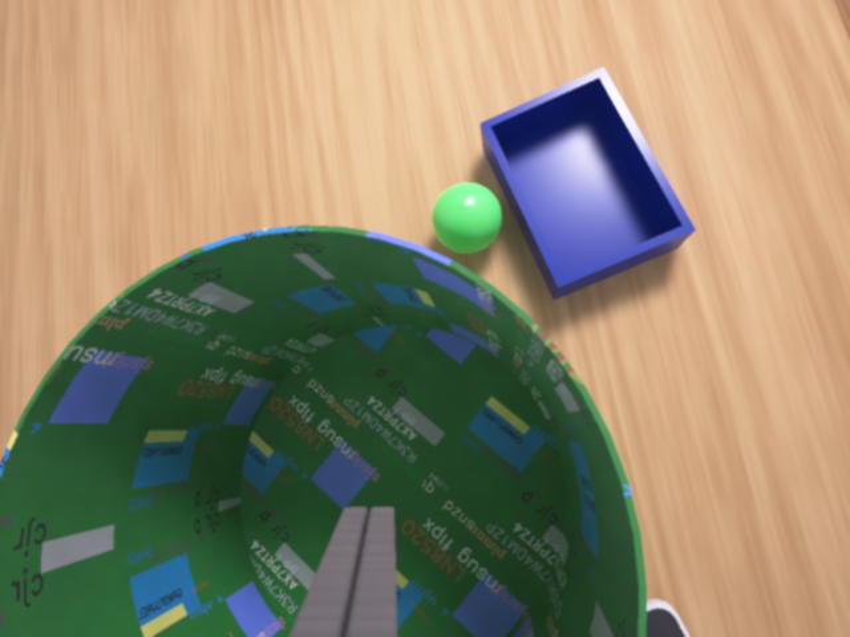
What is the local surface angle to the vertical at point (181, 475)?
Approx. 2°
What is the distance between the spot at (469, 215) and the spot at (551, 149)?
Approx. 80 millimeters
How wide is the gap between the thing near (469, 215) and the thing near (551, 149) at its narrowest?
Approx. 8 millimeters
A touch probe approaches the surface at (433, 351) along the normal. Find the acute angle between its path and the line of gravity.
Approx. 0°
